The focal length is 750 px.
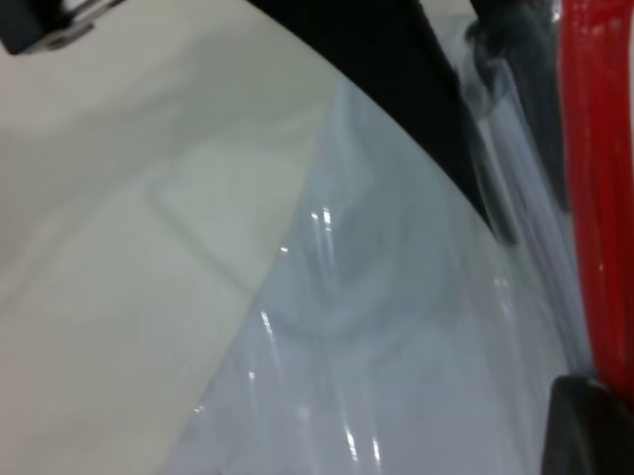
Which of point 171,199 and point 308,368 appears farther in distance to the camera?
point 171,199

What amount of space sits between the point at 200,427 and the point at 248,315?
1.89 inches

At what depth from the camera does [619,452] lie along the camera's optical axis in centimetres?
10.0

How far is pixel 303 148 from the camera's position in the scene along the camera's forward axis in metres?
0.34

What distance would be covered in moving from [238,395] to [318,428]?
0.04 m

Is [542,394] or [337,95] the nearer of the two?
[542,394]

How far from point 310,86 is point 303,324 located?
11.7 centimetres

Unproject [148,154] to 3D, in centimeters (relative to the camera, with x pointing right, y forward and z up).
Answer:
(-8.3, 36.7, 4.1)

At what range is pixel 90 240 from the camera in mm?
358

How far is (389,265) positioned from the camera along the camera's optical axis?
0.984 ft

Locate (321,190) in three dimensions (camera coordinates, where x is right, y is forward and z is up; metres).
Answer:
(0.002, 0.324, 0.021)

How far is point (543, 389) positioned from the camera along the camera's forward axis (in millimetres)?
260

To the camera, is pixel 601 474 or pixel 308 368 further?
pixel 308 368

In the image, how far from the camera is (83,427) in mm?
317

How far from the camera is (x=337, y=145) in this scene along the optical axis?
1.084ft

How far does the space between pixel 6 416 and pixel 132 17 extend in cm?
21.7

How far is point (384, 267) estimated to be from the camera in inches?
11.81

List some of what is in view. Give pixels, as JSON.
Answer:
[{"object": "red strip", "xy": [605, 175]}]
